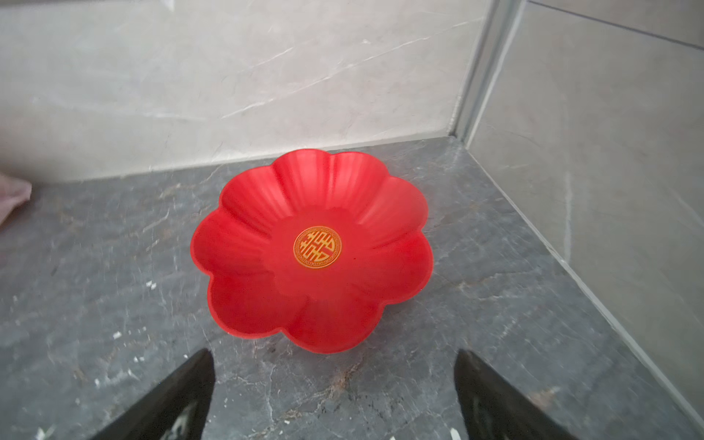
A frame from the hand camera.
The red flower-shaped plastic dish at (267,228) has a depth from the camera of 328 millimetres.
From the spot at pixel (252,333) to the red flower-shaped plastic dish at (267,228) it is 152 millimetres.
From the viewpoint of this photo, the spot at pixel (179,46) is 336 millimetres away.
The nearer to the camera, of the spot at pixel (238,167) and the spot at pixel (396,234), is the spot at pixel (396,234).
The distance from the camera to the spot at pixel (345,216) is 343 millimetres.
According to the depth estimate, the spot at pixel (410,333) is 242 millimetres from the camera.
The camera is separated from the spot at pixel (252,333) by 197 millimetres.
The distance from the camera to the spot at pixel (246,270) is 279 millimetres.
